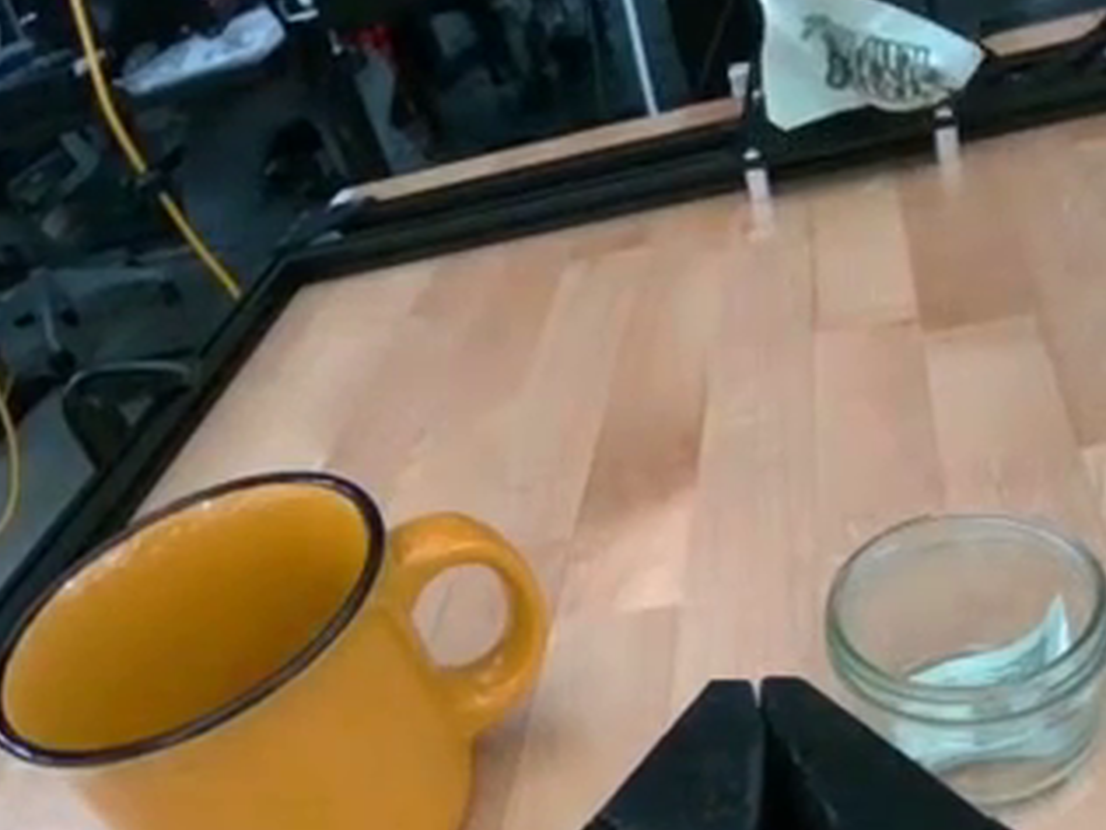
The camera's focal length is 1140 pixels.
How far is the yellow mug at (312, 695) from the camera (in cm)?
34.3
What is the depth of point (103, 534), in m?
0.552
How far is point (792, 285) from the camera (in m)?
0.579
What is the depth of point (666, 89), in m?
1.039
